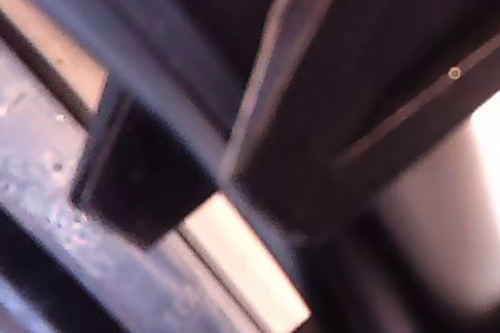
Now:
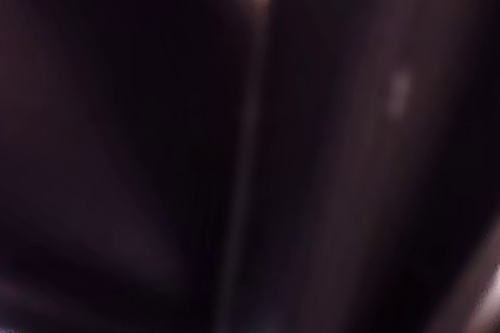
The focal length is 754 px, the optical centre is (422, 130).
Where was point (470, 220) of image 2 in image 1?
moved
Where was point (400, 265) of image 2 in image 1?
on the gripper
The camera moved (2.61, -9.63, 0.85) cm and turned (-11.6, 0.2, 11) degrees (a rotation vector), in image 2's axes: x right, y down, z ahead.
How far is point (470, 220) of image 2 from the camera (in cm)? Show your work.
In image 1: it moved, so can't triangulate
Depth by eye ~ 5.7 cm
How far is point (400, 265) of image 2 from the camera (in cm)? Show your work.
In image 1: it moves with the camera, so can't triangulate
Depth by eye ~ 5.9 cm
